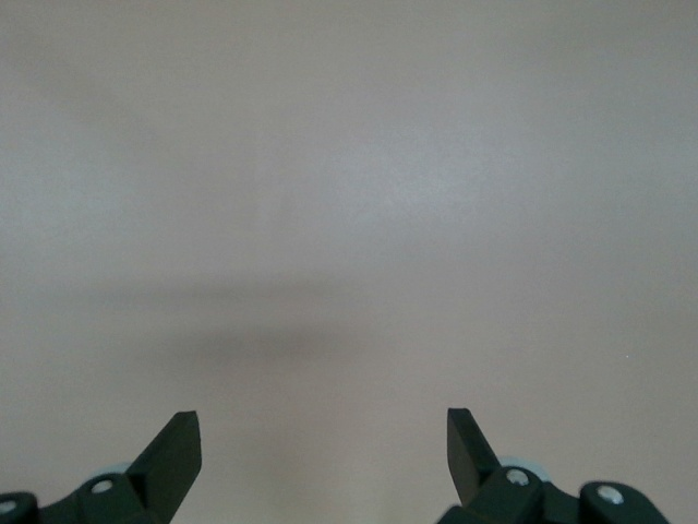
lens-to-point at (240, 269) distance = 0.633 metres
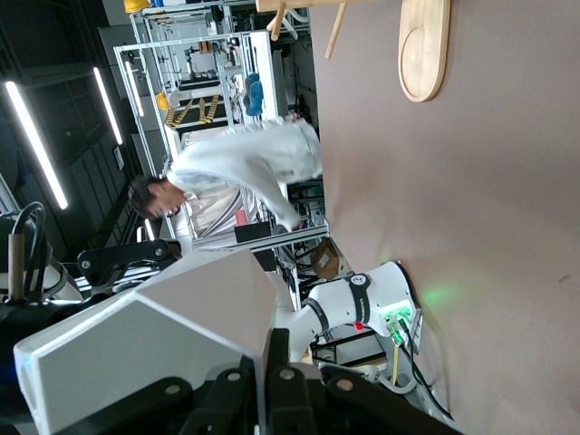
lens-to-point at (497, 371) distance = 0.615 metres
